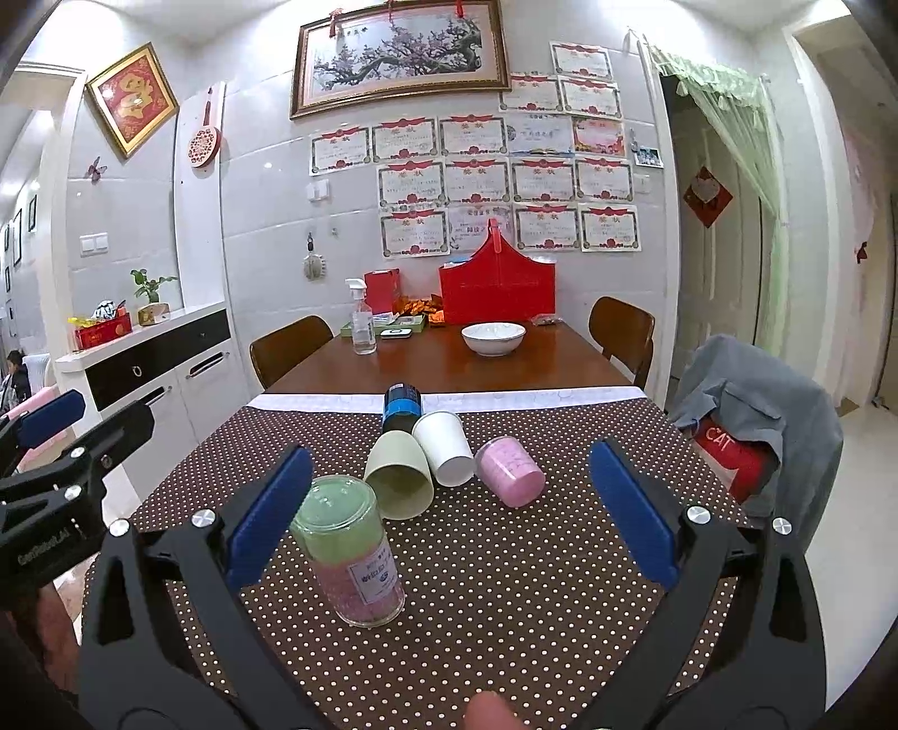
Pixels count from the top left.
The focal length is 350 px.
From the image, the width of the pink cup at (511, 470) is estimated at 59 mm.
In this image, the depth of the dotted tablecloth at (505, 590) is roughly 256 mm.
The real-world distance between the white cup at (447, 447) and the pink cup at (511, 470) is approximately 89 mm.
